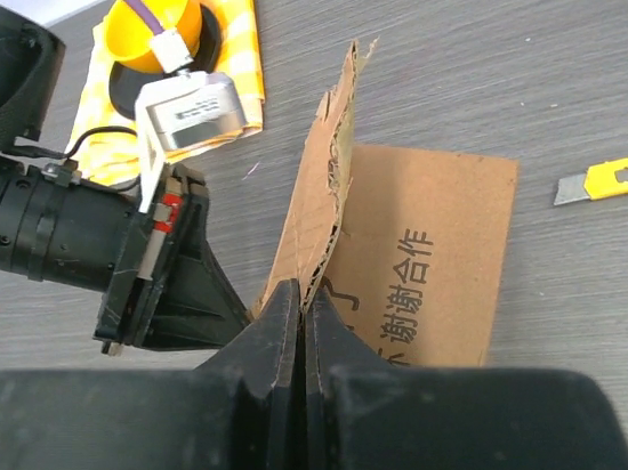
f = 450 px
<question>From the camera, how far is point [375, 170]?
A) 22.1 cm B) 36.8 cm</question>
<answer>A</answer>
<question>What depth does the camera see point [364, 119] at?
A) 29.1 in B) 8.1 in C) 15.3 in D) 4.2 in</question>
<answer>C</answer>
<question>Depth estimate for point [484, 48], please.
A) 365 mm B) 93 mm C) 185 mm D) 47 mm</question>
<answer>A</answer>
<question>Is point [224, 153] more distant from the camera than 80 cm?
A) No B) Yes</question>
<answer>A</answer>
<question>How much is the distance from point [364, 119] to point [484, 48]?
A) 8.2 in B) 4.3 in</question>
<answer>B</answer>
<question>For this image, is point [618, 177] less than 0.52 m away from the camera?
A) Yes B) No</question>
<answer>A</answer>
